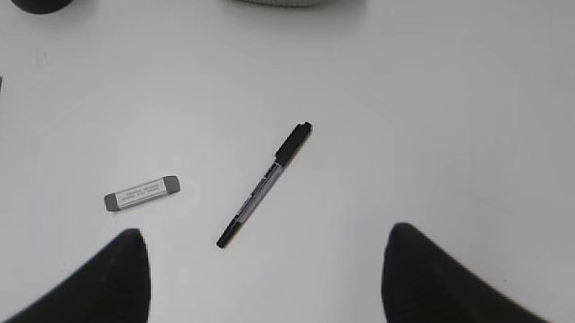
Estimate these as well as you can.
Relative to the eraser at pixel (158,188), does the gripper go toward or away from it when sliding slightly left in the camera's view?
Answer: toward
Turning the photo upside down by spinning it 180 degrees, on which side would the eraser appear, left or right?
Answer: right
